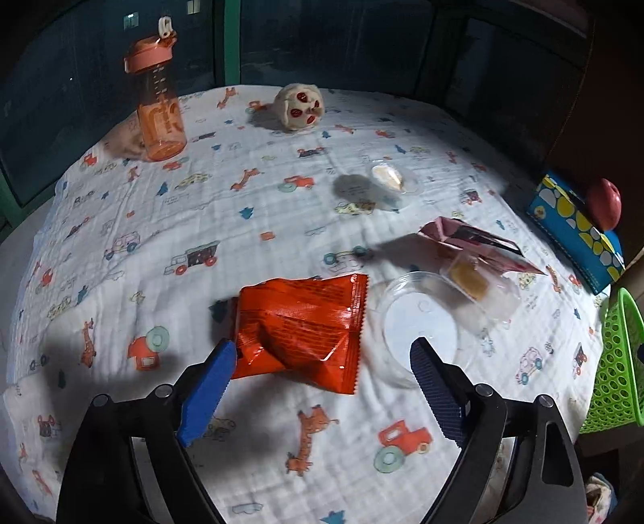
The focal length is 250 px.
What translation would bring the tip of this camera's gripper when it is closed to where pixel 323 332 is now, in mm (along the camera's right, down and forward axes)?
(2, 3, 26)

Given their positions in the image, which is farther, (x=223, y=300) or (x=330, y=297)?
(x=223, y=300)

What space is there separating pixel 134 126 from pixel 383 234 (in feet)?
1.628

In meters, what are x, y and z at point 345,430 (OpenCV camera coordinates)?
(0.016, 0.103, 0.140)

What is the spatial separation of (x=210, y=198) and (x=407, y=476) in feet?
1.065

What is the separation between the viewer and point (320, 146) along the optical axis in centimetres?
34.7

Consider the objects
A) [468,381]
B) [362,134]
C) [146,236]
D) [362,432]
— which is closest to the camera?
[468,381]

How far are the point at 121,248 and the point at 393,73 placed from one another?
0.771 metres

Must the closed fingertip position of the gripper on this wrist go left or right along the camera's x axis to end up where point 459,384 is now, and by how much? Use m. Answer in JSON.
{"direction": "right", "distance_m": 0.050}

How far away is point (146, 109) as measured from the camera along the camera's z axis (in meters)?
0.233

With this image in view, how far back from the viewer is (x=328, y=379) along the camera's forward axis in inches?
5.92

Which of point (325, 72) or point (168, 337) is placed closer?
point (168, 337)

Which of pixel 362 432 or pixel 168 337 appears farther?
pixel 168 337

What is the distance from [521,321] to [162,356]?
33.8cm

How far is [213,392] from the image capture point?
0.274 feet

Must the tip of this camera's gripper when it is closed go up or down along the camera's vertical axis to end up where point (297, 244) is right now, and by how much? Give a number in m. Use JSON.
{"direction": "up", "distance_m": 0.062}

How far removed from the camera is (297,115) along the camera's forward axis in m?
0.345

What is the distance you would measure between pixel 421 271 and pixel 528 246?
0.724ft

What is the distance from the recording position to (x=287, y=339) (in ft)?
0.492

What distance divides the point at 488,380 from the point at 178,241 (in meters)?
0.317

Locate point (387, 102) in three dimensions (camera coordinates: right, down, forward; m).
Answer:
(0.170, -0.444, 0.514)

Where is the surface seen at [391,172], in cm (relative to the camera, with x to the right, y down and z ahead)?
(8.3, -12.0, 26.9)

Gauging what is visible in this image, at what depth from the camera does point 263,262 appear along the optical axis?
8.41 inches

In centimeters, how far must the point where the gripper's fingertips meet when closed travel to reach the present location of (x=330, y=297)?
4.2

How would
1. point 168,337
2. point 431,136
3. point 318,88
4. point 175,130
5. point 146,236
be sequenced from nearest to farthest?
1. point 168,337
2. point 146,236
3. point 175,130
4. point 431,136
5. point 318,88

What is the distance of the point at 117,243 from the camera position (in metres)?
0.210

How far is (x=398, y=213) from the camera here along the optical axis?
26.9 cm
